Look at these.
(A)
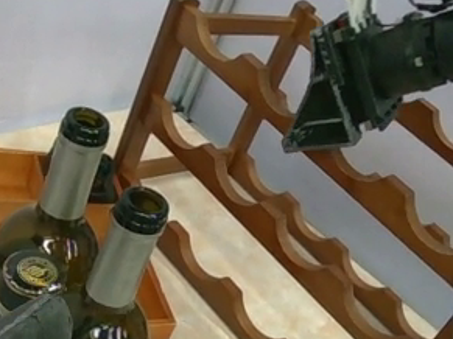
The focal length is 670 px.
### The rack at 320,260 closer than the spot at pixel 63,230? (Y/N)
N

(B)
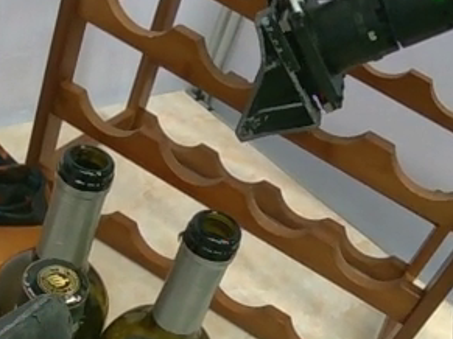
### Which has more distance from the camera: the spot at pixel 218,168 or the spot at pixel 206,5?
the spot at pixel 206,5

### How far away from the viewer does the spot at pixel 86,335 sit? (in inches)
14.7 inches

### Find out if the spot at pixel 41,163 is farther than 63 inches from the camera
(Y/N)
N

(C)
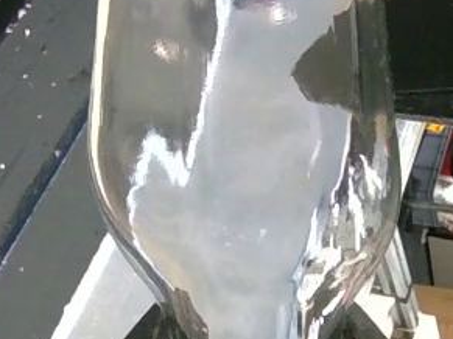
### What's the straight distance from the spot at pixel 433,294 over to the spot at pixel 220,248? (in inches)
154.2 inches

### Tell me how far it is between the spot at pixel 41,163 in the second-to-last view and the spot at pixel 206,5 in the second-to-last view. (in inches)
17.2 inches

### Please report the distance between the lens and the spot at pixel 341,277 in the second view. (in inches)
24.0 inches

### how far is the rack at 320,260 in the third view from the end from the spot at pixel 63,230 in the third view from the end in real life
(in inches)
11.2 inches

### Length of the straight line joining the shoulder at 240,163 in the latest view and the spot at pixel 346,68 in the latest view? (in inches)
1.0 inches

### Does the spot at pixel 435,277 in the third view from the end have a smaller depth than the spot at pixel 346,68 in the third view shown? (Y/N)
N

